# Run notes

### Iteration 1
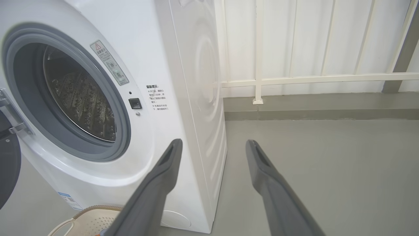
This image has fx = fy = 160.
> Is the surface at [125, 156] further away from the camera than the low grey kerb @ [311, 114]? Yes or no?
no

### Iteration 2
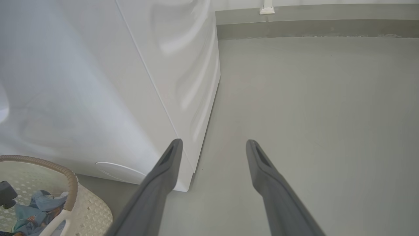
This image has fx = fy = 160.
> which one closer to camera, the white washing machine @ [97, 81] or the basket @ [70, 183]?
Between the white washing machine @ [97, 81] and the basket @ [70, 183], the one that comes first in depth is the white washing machine.

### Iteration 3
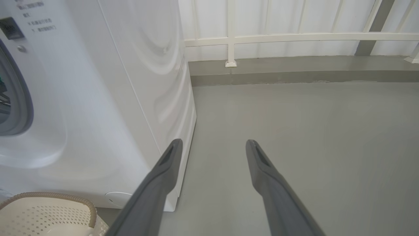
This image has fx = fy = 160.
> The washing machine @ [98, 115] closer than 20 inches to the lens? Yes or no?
yes
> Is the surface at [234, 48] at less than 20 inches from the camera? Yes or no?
no
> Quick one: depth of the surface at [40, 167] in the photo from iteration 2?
From where the picture was taken, the surface at [40, 167] in the photo from iteration 2 is about 11.3 inches away.
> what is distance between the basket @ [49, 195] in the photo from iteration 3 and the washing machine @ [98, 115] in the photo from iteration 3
The actual distance between the basket @ [49, 195] in the photo from iteration 3 and the washing machine @ [98, 115] in the photo from iteration 3 is close to 13.3 inches.
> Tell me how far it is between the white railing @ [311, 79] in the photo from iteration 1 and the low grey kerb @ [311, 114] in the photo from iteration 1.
A string stretched from the white railing @ [311, 79] in the photo from iteration 1 to the low grey kerb @ [311, 114] in the photo from iteration 1 would measure 9.4 inches.
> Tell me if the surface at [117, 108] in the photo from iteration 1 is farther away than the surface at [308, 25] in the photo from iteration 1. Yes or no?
no
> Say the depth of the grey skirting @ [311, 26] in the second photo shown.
Along the camera's viewing axis, the grey skirting @ [311, 26] in the second photo shown is 28.0 inches out.
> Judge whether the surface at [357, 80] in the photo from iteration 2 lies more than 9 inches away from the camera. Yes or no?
yes
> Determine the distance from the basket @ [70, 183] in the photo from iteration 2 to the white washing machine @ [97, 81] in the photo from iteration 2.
distance from the basket @ [70, 183] in the photo from iteration 2 to the white washing machine @ [97, 81] in the photo from iteration 2 is roughly 8.2 inches
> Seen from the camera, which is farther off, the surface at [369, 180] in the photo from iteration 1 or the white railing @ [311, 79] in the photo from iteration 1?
Given the surface at [369, 180] in the photo from iteration 1 and the white railing @ [311, 79] in the photo from iteration 1, the farther one from the lens is the white railing @ [311, 79] in the photo from iteration 1.
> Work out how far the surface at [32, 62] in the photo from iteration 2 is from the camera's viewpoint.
Measured from the camera, the surface at [32, 62] in the photo from iteration 2 is 4.8 inches away.
